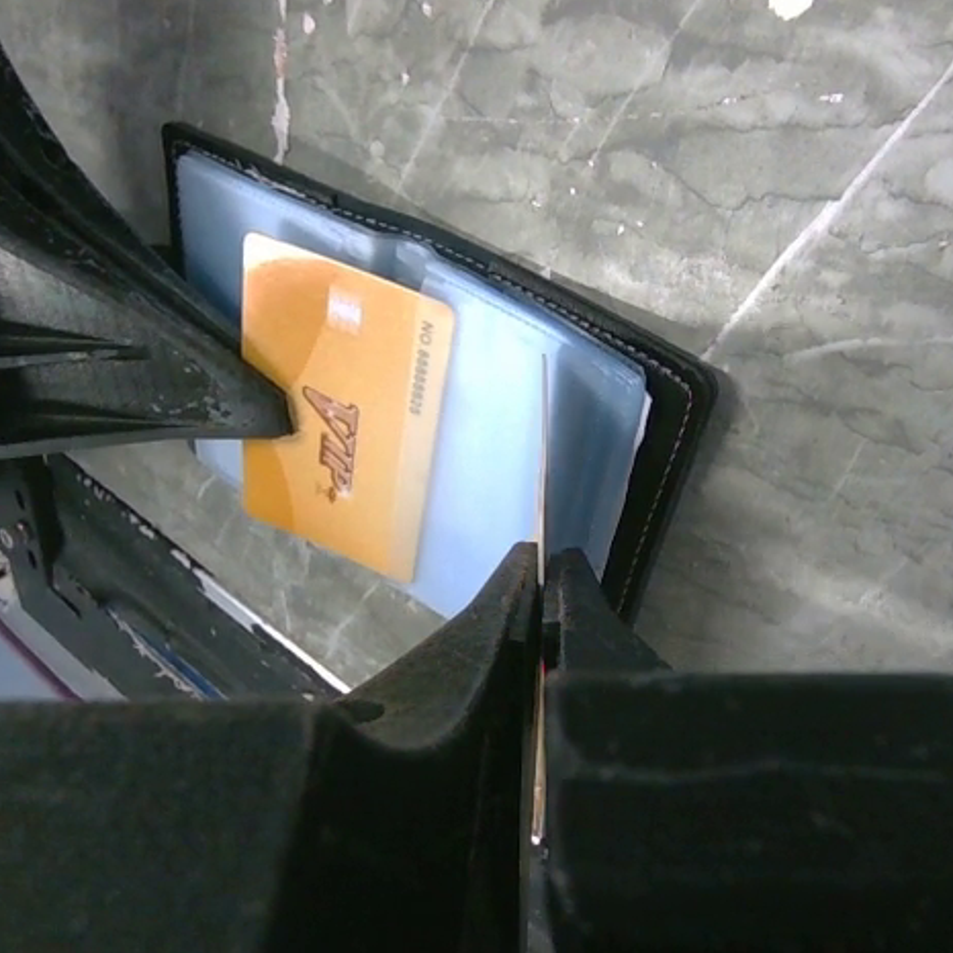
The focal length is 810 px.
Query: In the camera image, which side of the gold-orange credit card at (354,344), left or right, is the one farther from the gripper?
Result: left
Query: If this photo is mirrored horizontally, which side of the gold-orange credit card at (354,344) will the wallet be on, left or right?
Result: left
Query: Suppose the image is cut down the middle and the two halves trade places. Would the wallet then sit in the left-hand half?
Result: yes
